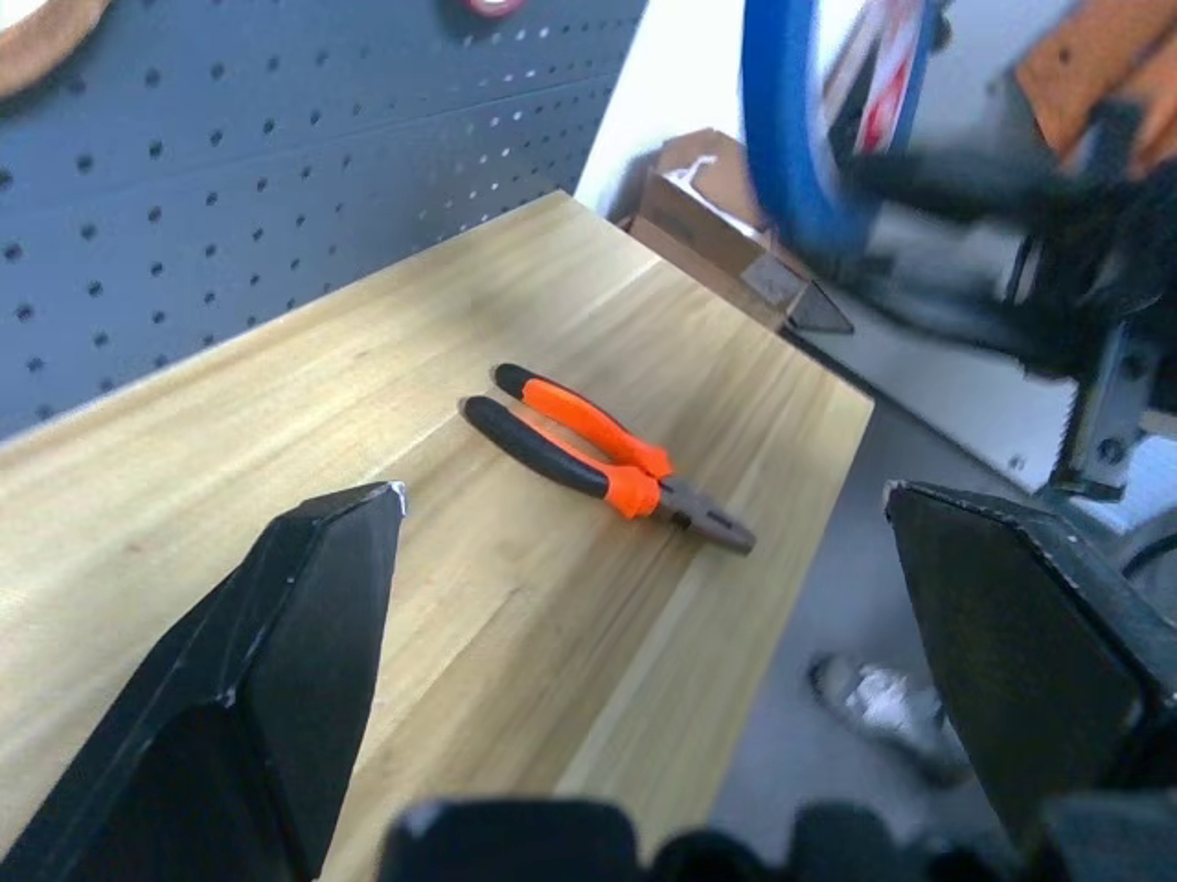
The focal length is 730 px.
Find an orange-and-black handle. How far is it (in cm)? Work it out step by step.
Position in the image: (628, 487)
Edges: (461, 408), (656, 503)
Size in the image = sqrt((656 - 461)**2 + (503 - 408)**2) = 217 px
Real size ~ 10.4 cm
Depth = focal length * real size / size in the image = 730 * 10.4 / 217 = 35.0 cm
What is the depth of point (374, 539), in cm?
9.3
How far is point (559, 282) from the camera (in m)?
0.468
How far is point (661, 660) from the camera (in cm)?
31.0
